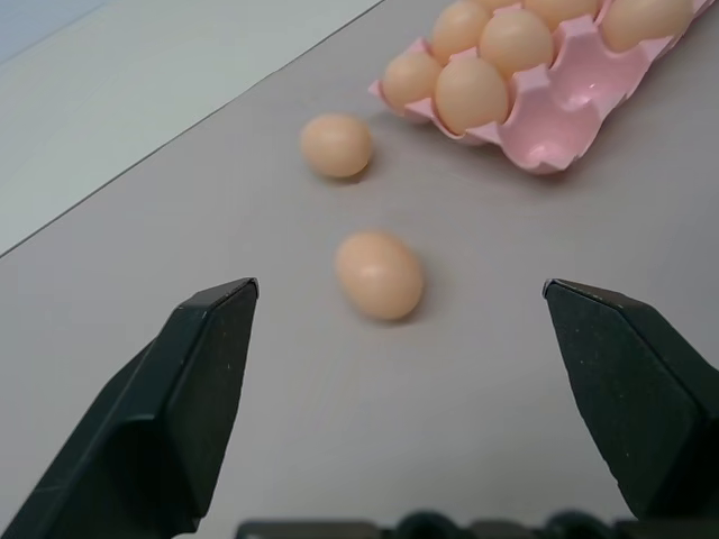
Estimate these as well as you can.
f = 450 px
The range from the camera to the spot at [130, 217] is 319mm.
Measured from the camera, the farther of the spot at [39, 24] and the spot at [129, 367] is the spot at [39, 24].
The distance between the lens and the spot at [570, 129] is 235mm.
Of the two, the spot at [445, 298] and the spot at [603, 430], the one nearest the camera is the spot at [603, 430].
